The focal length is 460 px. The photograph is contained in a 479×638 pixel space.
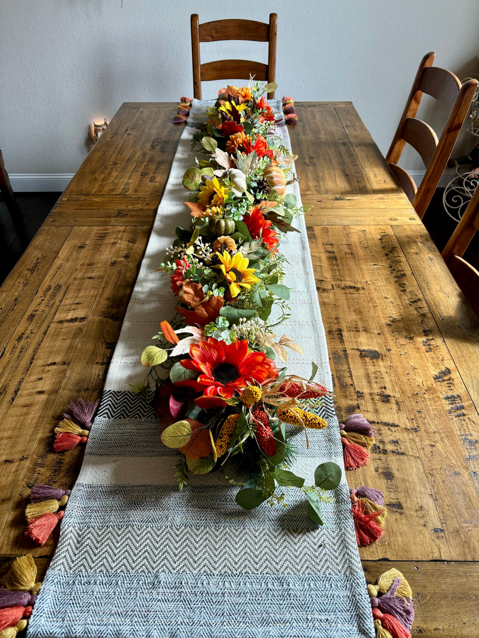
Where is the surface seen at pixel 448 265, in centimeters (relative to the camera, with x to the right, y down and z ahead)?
(54, -14, 119)

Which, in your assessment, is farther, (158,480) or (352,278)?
(352,278)

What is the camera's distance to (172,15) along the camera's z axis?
7.64 ft

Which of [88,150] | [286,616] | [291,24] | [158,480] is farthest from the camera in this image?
[88,150]

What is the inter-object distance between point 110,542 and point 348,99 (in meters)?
2.65

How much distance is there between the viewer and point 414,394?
79cm

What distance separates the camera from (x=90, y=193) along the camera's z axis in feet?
4.46

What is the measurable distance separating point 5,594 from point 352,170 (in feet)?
4.51

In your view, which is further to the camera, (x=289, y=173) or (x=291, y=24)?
(x=291, y=24)

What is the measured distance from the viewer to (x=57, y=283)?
1039 millimetres

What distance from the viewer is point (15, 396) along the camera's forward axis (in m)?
0.79

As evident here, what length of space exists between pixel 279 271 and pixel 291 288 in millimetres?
84

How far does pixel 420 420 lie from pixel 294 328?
28cm

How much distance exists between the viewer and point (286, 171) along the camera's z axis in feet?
4.56

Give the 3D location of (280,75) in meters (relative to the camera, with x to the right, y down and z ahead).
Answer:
(0.23, -1.33, 2.52)

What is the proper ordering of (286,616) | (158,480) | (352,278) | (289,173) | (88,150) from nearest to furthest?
1. (286,616)
2. (158,480)
3. (352,278)
4. (289,173)
5. (88,150)

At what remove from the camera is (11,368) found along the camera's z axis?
0.84 m

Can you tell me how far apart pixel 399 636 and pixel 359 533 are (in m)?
0.12

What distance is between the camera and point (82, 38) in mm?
2398

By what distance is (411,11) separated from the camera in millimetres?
2318

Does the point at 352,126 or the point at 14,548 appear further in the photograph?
the point at 352,126

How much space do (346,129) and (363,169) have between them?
1.15 feet

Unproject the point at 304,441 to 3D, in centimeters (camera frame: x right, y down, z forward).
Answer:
(10, 19, 72)
